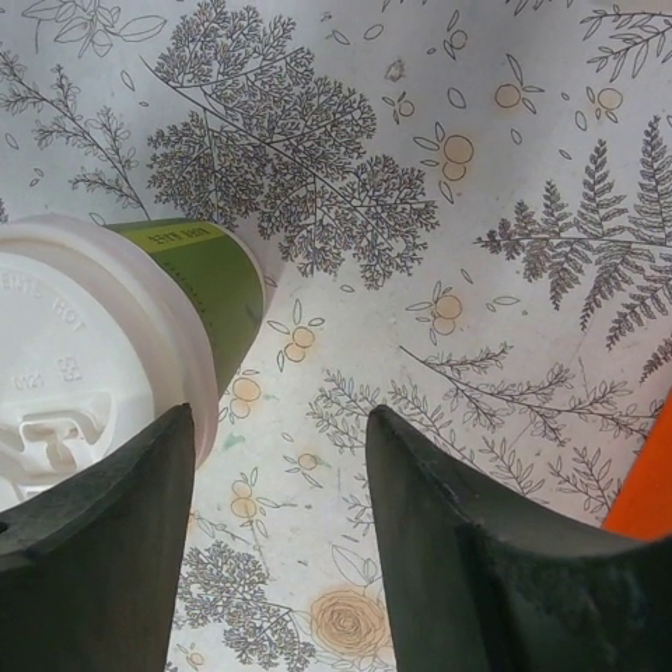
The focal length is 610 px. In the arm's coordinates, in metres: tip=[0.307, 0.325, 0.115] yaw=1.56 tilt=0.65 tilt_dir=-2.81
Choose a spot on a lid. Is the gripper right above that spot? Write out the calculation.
Lid: pixel (18, 343)
Spot straight below the gripper: (347, 318)
Gap right in the picture ~ -0.066 m
Gap up in the picture ~ 0.016 m (as if seen from straight overhead; perspective puts the point's pixel below the landing spot)
Picture right, in the arm's axes = (cos(yaw), sin(yaw)) = (cos(1.56), sin(1.56)) = (0.011, 1.000)
Picture up, in the arm's axes = (-sin(yaw), cos(yaw)) = (-1.000, 0.011)
Move = gap right * picture right + gap up * picture up = -0.066 * (0.011, 1.000) + 0.016 * (-1.000, 0.011) = (-0.017, -0.066) m
New position = tip + move = (0.307, 0.325) + (-0.017, -0.066) = (0.290, 0.259) m
Distance to move = sqrt((-0.017)**2 + (-0.066)**2) = 0.068 m
Lined up (within 0.02 m)? 0.068 >= 0.02, so no
